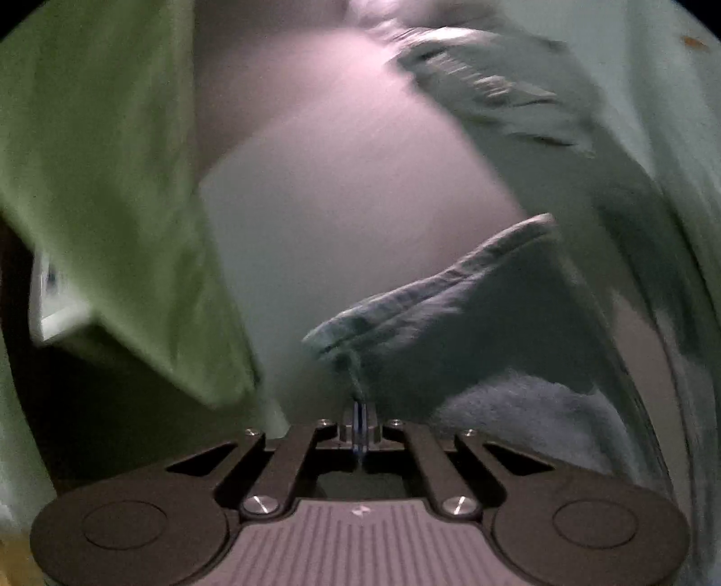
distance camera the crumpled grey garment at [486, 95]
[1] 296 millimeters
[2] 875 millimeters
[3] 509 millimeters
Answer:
[1]
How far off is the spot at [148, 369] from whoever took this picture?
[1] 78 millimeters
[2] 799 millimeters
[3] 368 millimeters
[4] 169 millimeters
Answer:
[4]
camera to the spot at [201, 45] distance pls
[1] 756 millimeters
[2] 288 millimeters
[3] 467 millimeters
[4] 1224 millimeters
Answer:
[2]
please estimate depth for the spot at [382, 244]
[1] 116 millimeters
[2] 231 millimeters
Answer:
[2]
